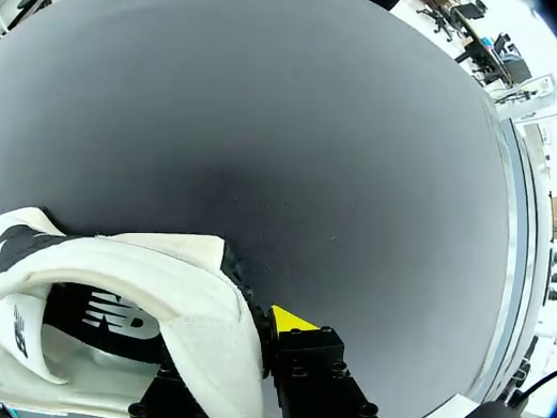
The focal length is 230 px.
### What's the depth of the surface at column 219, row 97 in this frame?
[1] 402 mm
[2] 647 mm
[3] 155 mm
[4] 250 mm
3

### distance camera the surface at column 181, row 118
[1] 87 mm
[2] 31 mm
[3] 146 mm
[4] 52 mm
3

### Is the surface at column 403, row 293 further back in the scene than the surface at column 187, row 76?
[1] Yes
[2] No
1

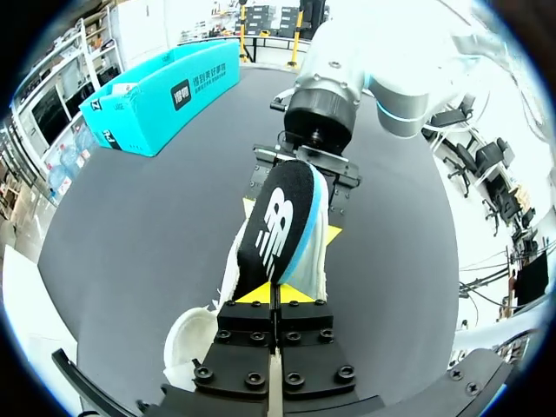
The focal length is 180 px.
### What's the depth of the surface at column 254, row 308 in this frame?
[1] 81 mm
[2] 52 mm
1

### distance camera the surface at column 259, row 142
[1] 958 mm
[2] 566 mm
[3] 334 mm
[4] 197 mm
3

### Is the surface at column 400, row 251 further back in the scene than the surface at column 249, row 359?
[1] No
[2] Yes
2

